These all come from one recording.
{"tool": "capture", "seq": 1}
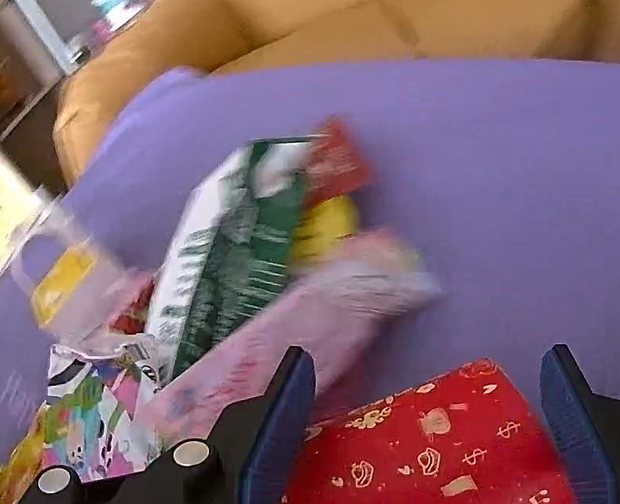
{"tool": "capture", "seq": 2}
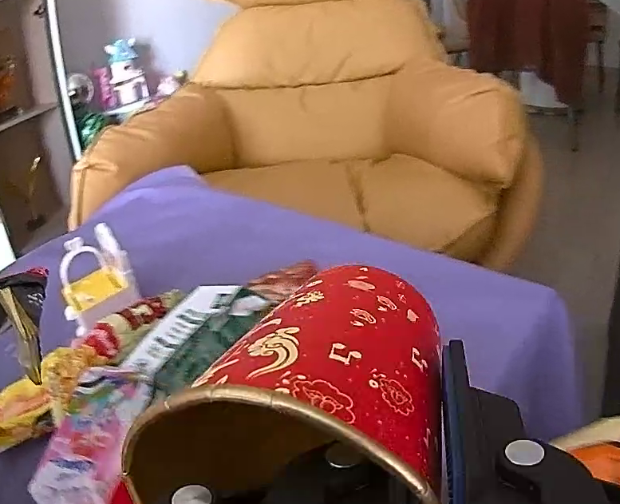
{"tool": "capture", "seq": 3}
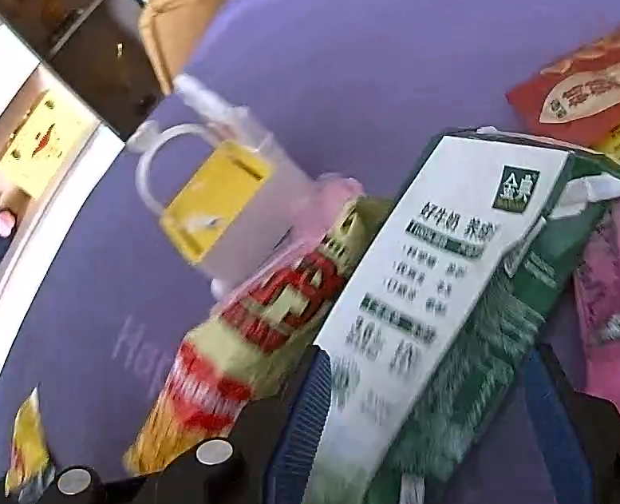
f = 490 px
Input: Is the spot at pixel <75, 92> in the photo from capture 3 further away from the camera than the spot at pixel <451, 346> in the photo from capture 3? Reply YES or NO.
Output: YES
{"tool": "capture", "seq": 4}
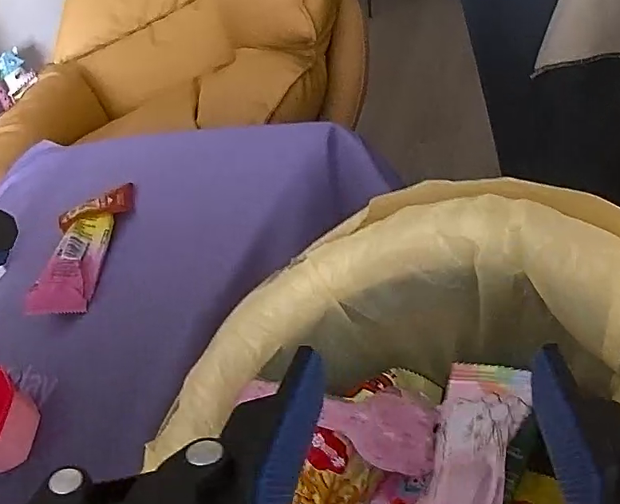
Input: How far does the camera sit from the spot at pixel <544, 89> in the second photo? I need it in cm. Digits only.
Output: 254.2
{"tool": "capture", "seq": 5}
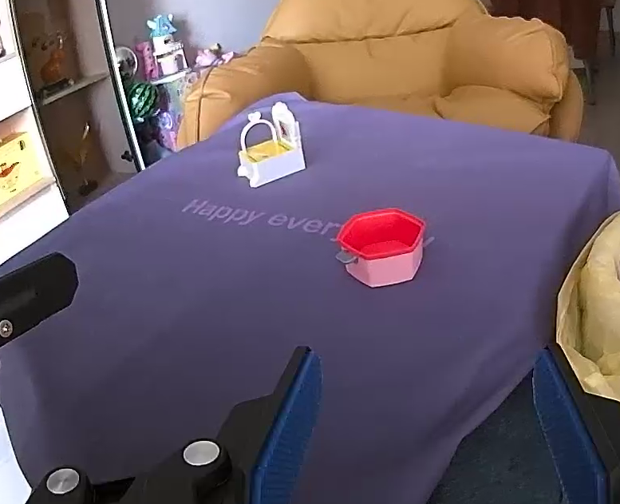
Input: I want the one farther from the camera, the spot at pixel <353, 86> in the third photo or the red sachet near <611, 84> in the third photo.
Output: spot at pixel <353, 86> in the third photo
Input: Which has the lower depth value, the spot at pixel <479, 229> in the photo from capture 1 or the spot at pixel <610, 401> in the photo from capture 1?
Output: spot at pixel <610, 401> in the photo from capture 1
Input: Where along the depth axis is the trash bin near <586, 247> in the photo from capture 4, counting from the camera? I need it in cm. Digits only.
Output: 16.2
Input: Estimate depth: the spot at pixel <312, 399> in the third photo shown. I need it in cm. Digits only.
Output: 10.6
